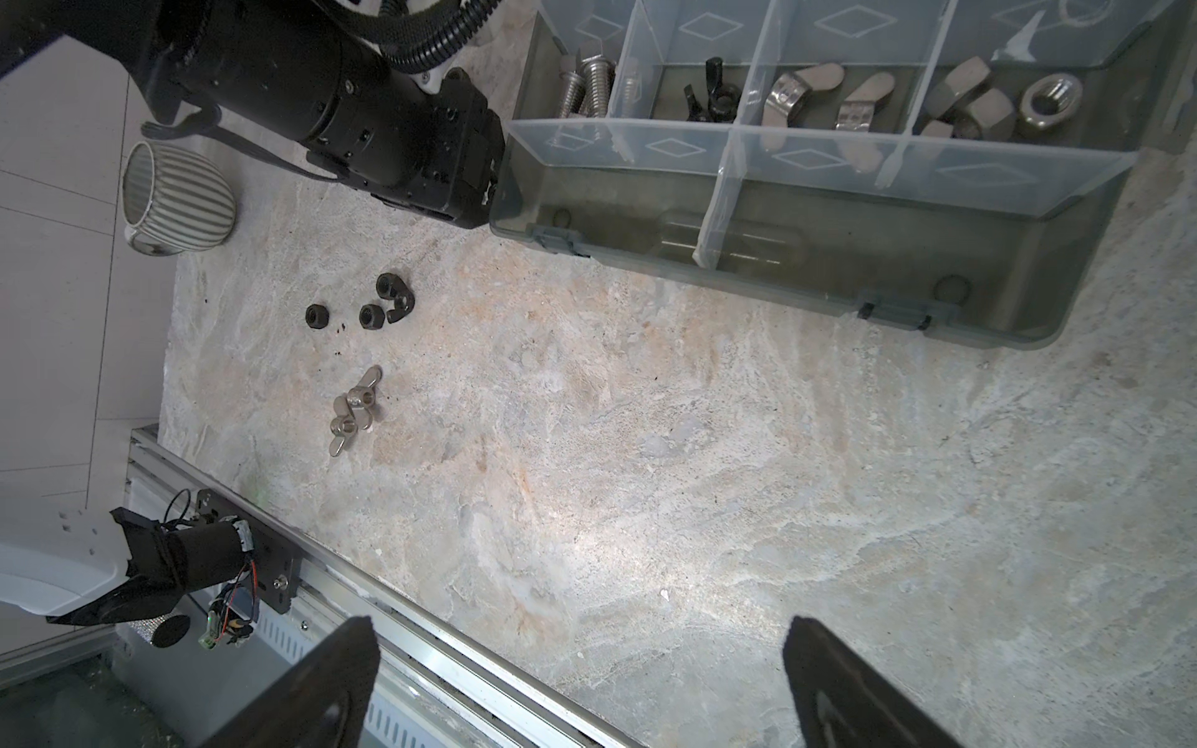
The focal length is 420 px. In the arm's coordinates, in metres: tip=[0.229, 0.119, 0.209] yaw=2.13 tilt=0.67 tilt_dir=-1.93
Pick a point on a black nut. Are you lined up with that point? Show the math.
Black nut: pixel (318, 313)
Where the gripper would land if lowered vertically: (705, 499)
Offset right in the picture ≈ -0.375 m
Offset up in the picture ≈ 0.155 m
Picture right, in the arm's axes = (cos(yaw), sin(yaw)) = (cos(2.13), sin(2.13)) = (-0.531, 0.848)
Picture up, in the arm's axes = (-sin(yaw), cos(yaw)) = (-0.848, -0.531)
Move = offset right · picture right + offset up · picture up = -0.375 · (-0.531, 0.848) + 0.155 · (-0.848, -0.531) = (0.068, -0.400) m
Goal = tip + move = (0.229, 0.119) + (0.068, -0.400) = (0.297, -0.281) m
Distance to move = √(0.068² + (-0.400)²) = 0.406 m
Lined up (within 0.02 m)? 0.406 ≥ 0.02, so no
